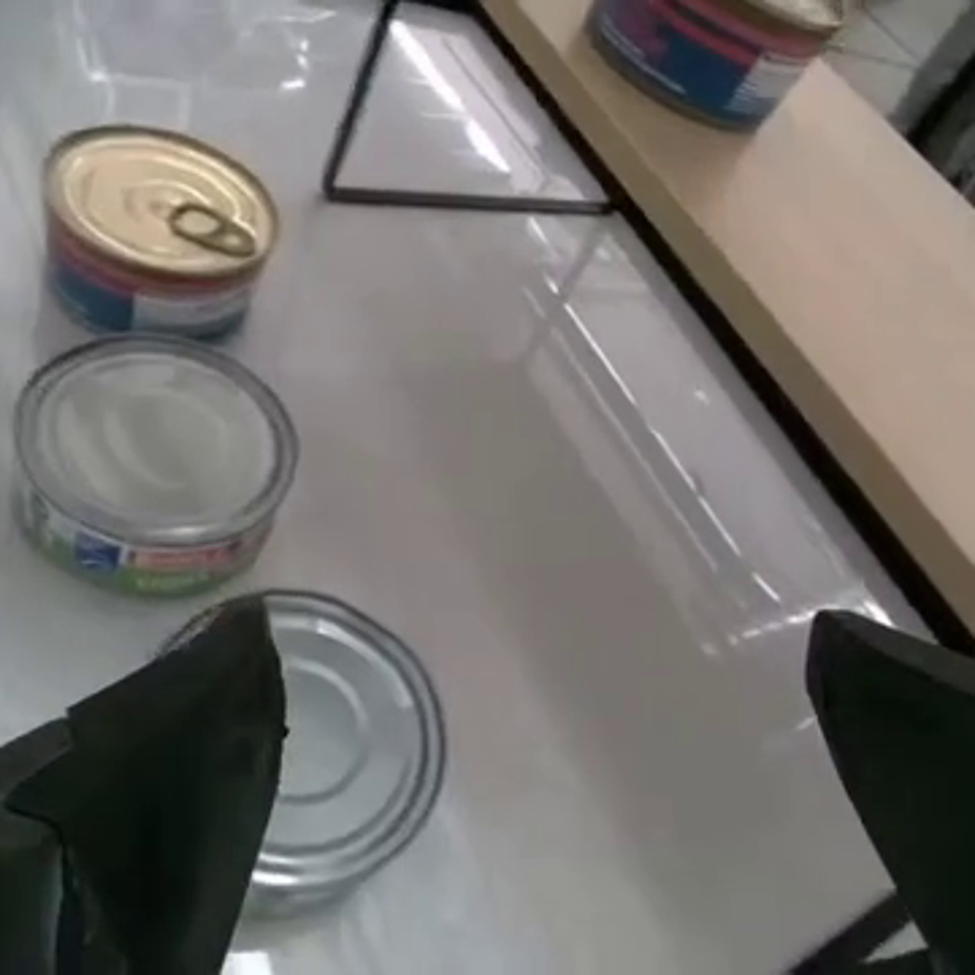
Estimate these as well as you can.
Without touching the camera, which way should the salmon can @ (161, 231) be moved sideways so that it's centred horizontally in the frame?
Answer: Right.
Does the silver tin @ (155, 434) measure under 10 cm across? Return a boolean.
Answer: True
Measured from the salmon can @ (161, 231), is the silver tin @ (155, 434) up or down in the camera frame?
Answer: Down.
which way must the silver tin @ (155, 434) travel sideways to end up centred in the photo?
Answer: Right.
